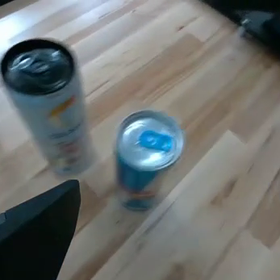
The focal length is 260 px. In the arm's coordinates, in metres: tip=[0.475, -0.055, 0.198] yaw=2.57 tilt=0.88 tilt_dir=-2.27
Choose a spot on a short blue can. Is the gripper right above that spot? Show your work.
Short blue can: pixel (148, 161)
Going straight down, the gripper lands at: (138, 256)
Offset right in the picture ≈ -0.006 m (measured in the arm's xy plane; from this camera angle, the point appears right of the landing spot)
Offset up in the picture ≈ 0.050 m
Picture right, in the arm's axes = (cos(yaw), sin(yaw)) = (cos(2.57), sin(2.57)) = (-0.841, 0.541)
Picture up, in the arm's axes = (-sin(yaw), cos(yaw)) = (-0.541, -0.841)
Move = offset right * picture right + offset up * picture up = -0.006 * (-0.841, 0.541) + 0.050 * (-0.541, -0.841) = (-0.022, -0.045) m
New position = tip + move = (0.475, -0.055) + (-0.022, -0.045) = (0.453, -0.100) m
Length of the move = sqrt((-0.022)^2 + (-0.045)^2) = 0.050 m
Lined up (within 0.02 m)? 0.050 >= 0.02, so no
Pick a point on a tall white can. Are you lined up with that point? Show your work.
Tall white can: pixel (46, 105)
Going straight down, the gripper lands at: (138, 256)
Offset right in the picture ≈ -0.083 m
Offset up in the picture ≈ 0.082 m
Picture right, in the arm's axes = (cos(yaw), sin(yaw)) = (cos(2.57), sin(2.57)) = (-0.841, 0.541)
Picture up, in the arm's axes = (-sin(yaw), cos(yaw)) = (-0.541, -0.841)
Move = offset right * picture right + offset up * picture up = -0.083 * (-0.841, 0.541) + 0.082 * (-0.541, -0.841) = (0.025, -0.114) m
New position = tip + move = (0.475, -0.055) + (0.025, -0.114) = (0.500, -0.169) m
Length of the move = sqrt(0.025^2 + (-0.114)^2) = 0.117 m
Lined up (within 0.02 m)? 0.117 >= 0.02, so no
